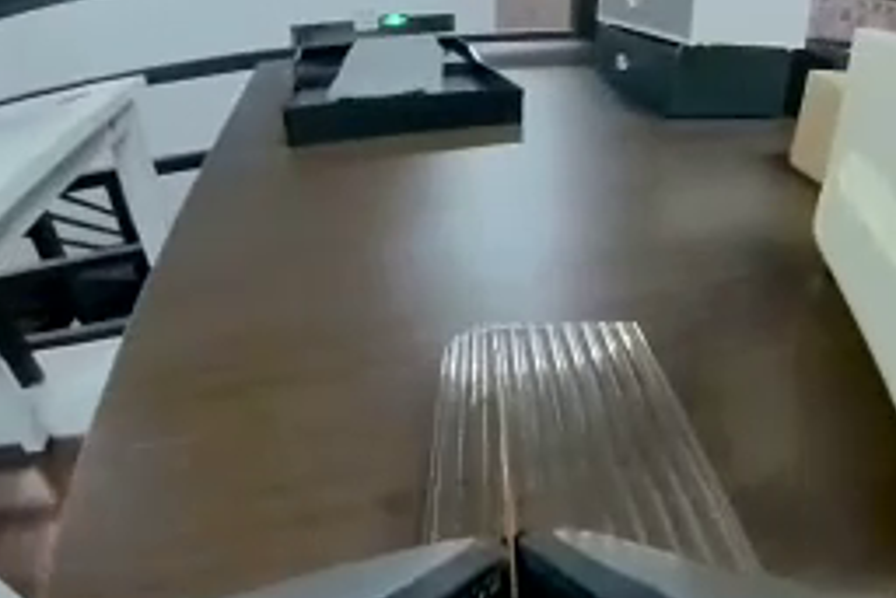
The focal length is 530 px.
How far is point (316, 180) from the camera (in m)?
0.38
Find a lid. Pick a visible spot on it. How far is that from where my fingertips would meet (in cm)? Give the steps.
Where the fingertips would meet: at (562, 500), depth ≈ 11.0 cm
Lid: at (544, 410), depth ≈ 19.3 cm
Ahead = object depth − fingertip depth = 19.3 − 11.0 = 8.3 cm
Right of the fingertips ≈ -0.1 cm
Down from the fingertips ≈ 0.4 cm
Distance = √(ahead² + right² + down²) = √(8.3² + (-0.1)² + 0.4²) = 8.3 cm
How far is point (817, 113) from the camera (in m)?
0.37
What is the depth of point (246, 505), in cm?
15.2
